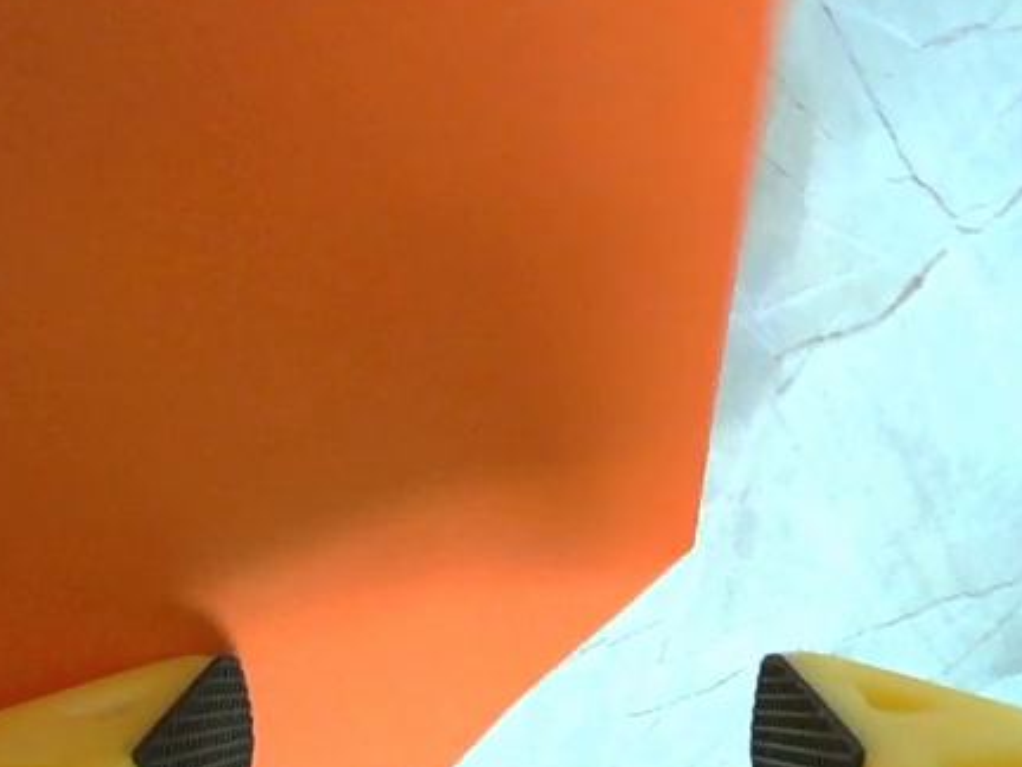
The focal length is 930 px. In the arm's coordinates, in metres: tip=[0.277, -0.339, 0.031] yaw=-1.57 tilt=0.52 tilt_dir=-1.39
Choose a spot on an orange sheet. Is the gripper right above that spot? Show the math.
Orange sheet: pixel (247, 159)
Spot straight below the gripper: (439, 632)
Error right in the picture: about -0.017 m
Error up in the picture: about 0.054 m
Picture right, in the arm's axes = (cos(yaw), sin(yaw)) = (cos(-1.57), sin(-1.57)) = (0.001, -1.000)
Picture up, in the arm's axes = (-sin(yaw), cos(yaw)) = (1.000, 0.001)
Move = error right * picture right + error up * picture up = -0.017 * (0.001, -1.000) + 0.054 * (1.000, 0.001) = (0.054, 0.017) m
Goal = tip + move = (0.277, -0.339) + (0.054, 0.017) = (0.331, -0.322) m
Length of the move = sqrt(0.054^2 + 0.017^2) = 0.057 m
Lined up (within 0.02 m)? 0.057 >= 0.02, so no
